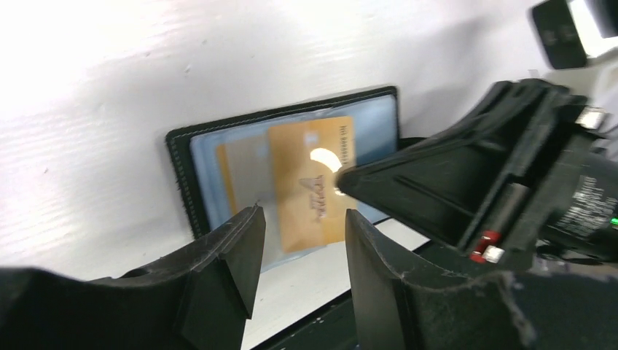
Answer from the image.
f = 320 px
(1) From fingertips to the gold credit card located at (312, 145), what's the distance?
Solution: roughly 6.0 centimeters
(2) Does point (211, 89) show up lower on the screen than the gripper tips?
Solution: no
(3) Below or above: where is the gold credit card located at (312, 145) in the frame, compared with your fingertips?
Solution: above
